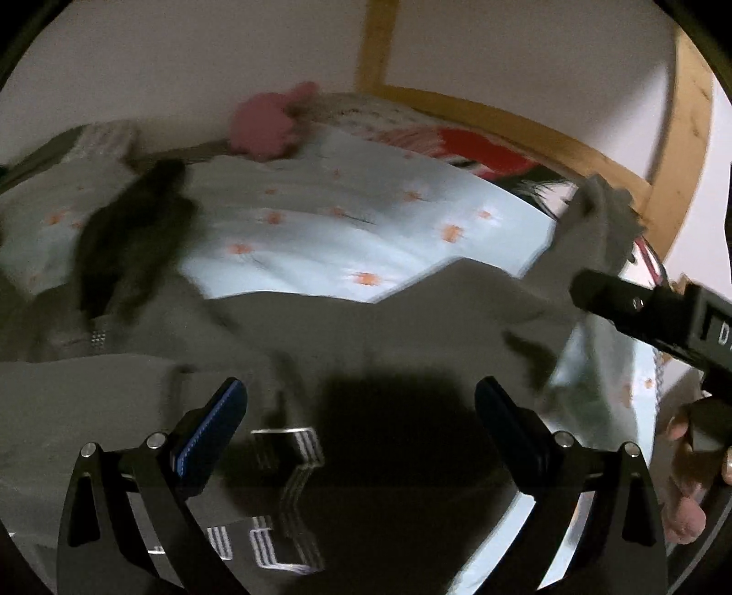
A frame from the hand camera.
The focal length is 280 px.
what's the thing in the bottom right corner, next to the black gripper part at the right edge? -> part of a person's hand
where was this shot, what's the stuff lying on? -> It's on a bed with a wooden frame, with dark clothing spread over patterned bedding.
distance camera the spot at pixel (149, 270)
I need it in millimetres. Number only. -> 230
quick check: the spot at pixel (289, 503) or the spot at pixel (402, 229) closer to cam? -> spot at pixel (289, 503)
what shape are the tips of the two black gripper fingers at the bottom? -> rounded, like elongated ovals
Is the daisy-print bedding located at (348, 229) or is the spot at pixel (349, 505) the farther one from the camera? -> daisy-print bedding located at (348, 229)
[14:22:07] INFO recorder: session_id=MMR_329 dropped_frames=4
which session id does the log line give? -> The session id in the log line is MMR_329.
